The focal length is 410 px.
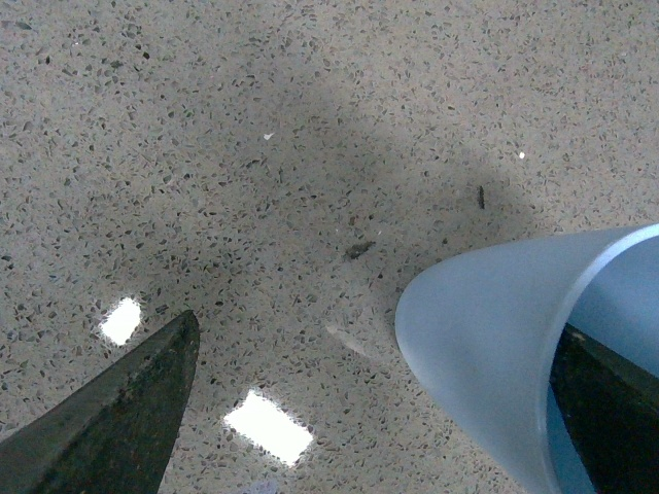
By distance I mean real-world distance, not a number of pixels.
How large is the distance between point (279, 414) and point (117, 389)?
0.350 ft

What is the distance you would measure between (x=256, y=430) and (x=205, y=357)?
0.037m

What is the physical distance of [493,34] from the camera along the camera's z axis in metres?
0.201

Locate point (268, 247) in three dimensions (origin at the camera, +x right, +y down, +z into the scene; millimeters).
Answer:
(-25, -2, 167)

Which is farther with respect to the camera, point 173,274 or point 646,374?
point 173,274

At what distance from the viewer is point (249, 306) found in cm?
16.5

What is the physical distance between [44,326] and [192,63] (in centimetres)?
11.3

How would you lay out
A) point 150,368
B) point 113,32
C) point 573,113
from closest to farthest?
point 150,368, point 113,32, point 573,113

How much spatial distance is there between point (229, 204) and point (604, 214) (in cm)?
19.3

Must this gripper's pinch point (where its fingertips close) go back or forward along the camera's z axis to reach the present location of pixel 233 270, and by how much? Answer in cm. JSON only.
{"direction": "forward", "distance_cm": 6.1}

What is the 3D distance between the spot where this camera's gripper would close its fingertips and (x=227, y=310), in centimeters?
7.8

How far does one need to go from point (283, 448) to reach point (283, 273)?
72mm

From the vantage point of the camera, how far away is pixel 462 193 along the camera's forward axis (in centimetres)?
19.2

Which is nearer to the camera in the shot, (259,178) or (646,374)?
(646,374)

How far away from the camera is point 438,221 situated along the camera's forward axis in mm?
188

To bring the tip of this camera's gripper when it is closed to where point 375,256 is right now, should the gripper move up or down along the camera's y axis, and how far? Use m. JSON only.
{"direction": "up", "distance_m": 0.020}

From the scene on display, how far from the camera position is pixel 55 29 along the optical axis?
0.488 feet

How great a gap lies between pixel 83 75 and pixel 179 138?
0.131 feet

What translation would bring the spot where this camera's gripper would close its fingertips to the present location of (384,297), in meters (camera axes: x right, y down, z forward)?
(0.015, -0.002, 0.078)

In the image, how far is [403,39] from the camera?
0.187 metres

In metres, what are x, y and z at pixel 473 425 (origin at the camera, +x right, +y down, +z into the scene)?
(0.038, 0.046, 0.108)

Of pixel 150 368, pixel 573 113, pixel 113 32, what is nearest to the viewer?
pixel 150 368

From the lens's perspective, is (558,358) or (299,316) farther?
(299,316)

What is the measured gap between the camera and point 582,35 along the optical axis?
21.7 cm

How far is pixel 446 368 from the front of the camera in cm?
12.1

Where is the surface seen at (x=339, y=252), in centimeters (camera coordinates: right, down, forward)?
(0.4, 0.0, 17.5)

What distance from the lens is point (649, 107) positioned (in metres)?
0.227
